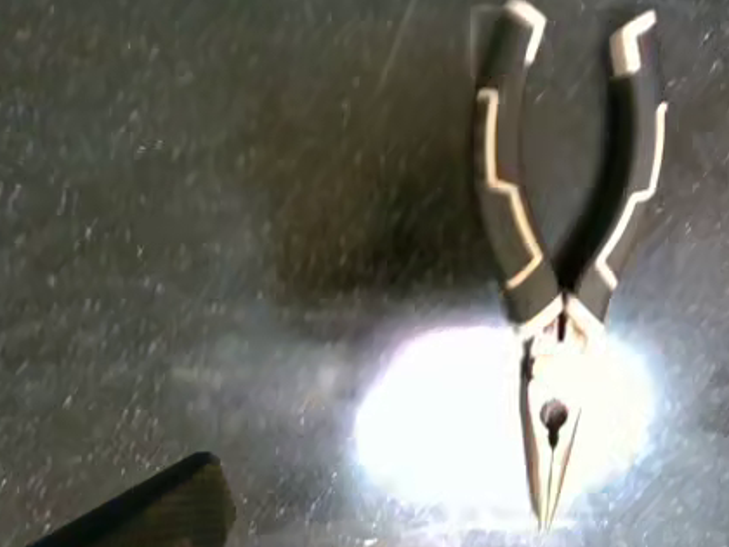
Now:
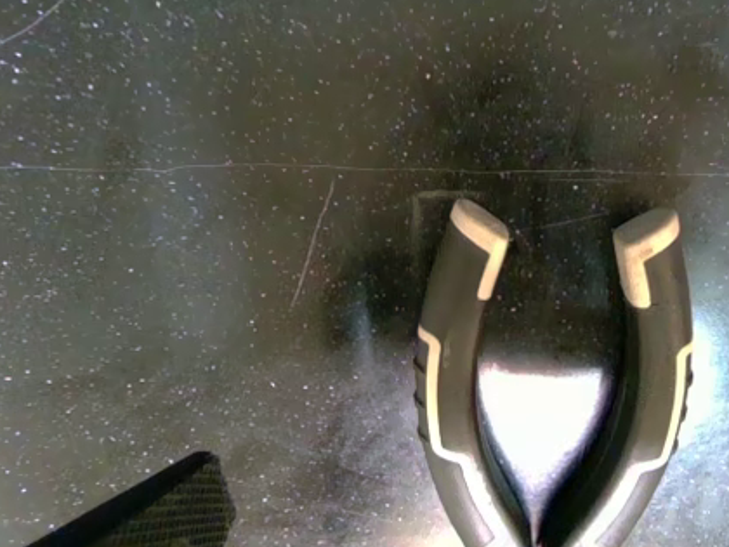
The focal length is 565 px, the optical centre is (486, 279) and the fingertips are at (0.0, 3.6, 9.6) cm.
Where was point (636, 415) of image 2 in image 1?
[631, 160]
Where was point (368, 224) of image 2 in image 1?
[437, 30]
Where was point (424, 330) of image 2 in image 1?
[484, 88]
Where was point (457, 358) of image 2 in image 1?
[510, 108]
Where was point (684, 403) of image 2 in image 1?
[663, 150]
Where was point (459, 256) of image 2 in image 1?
[512, 28]
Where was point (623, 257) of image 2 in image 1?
[619, 40]
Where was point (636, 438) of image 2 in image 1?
[631, 176]
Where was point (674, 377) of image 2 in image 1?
[656, 126]
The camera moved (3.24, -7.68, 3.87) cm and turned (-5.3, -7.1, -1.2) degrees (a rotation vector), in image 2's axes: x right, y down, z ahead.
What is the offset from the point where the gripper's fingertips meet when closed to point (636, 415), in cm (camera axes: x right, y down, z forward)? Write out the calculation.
Same point in image 1: (631, 160)
Lens distortion: small
Corrected for the turn = (631, 160) rotated by (5.3, 7.1, 1.2) degrees = (716, 102)
Shift in y = 102 − 415 = -313 px
Pixels from centre = 102 − 279 = -177 px
Depth = (focal length × move down − pixels from centre × move ahead) ÷ shift = (565 × (-7.68) − (-177) × 3.87) ÷ (-313) = (-4339.2 − (-684.99)) ÷ (-313) = -3654.21 ÷ (-313) = 11.7 cm
Right of the camera = (x − centre x) × depth ÷ focal length = (636 − 486) × 11.7 ÷ 565 = 3.1 cm
Down from the camera = (y − centre y) × depth ÷ focal length = (415 − 279) × 11.7 ÷ 565 = 2.8 cm
Offset = (right, down, depth) − fingertips = (3.1, 2.8, 11.7) − (0.0, 3.6, 9.6) = (3.1, -0.8, 2.1) cm
Between the fingers? no
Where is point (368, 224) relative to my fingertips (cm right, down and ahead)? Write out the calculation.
Same point in image 1: (437, 30)
Lens distortion: small
Corrected for the turn = (437, 30) rotated by (5.3, 7.1, 1.2) degrees = (513, -35)
Shift in y = -35 − 224 = -259 px
Pixels from centre = -35 − 279 = -314 px
Depth = (focal length × move down − pixels from centre × move ahead) ÷ shift = (565 × (-7.68) − (-314) × 3.87) ÷ (-259) = (-4339.2 − (-1215.18)) ÷ (-259) = -3124.02 ÷ (-259) = 12.1 cm
Right of the camera = (x − centre x) × depth ÷ focal length = (368 − 486) × 12.1 ÷ 565 = -2.5 cm
Down from the camera = (y − centre y) × depth ÷ focal length = (224 − 279) × 12.1 ÷ 565 = -1.2 cm
Offset = (right, down, depth) − fingertips = (-2.5, -1.2, 12.1) − (0.0, 3.6, 9.6) = (-2.5, -4.8, 2.5) cm
Between the fingers? no
